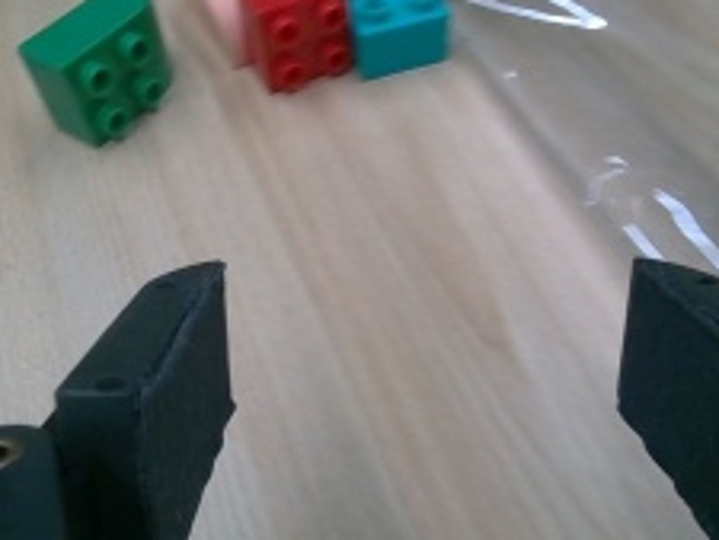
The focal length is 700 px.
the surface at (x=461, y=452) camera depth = 16 cm
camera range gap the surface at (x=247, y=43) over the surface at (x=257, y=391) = 6 cm
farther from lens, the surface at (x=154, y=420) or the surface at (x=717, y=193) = the surface at (x=717, y=193)
